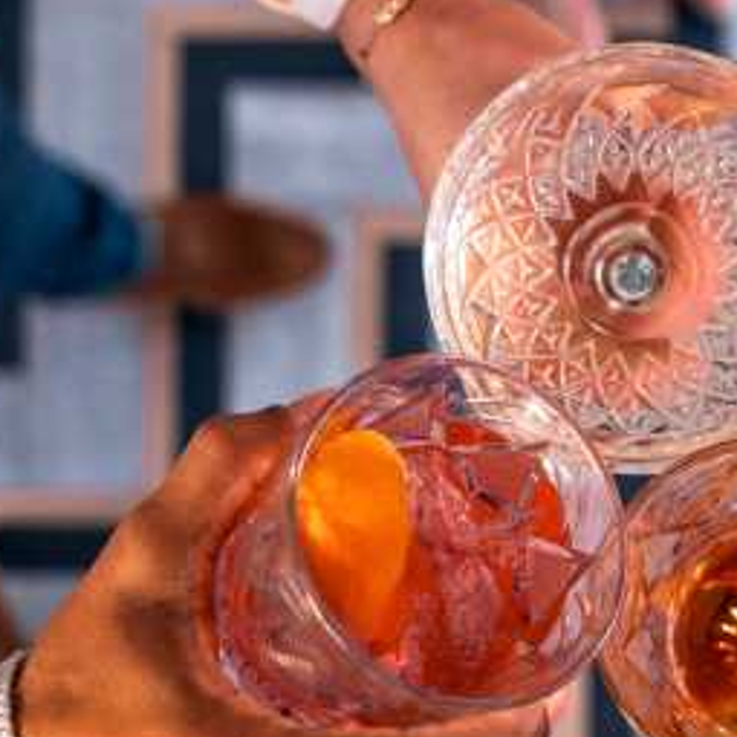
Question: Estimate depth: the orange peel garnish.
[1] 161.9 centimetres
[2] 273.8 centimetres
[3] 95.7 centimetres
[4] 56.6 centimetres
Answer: 4

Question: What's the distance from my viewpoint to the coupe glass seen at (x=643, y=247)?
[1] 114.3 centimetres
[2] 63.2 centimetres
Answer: 2

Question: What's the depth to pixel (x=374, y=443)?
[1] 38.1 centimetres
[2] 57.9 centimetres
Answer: 2

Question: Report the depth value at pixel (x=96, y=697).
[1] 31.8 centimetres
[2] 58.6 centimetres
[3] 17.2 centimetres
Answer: 2

